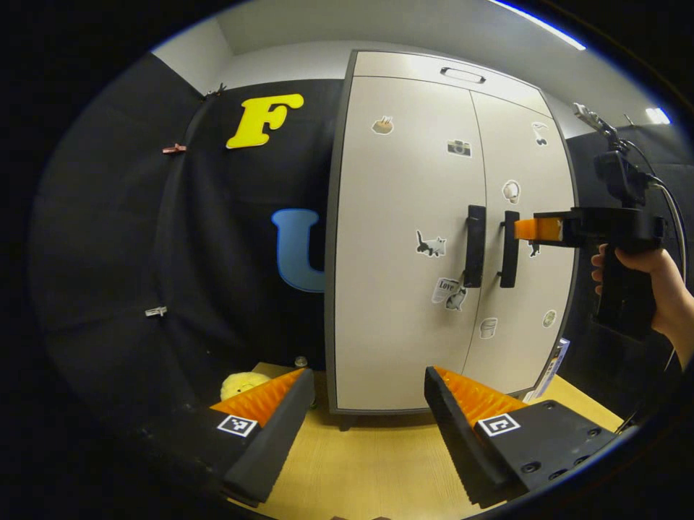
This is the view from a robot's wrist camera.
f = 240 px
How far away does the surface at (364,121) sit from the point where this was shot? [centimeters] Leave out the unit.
34.9

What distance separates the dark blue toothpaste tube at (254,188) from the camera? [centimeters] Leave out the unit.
not in view

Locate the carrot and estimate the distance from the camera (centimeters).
carrot not visible

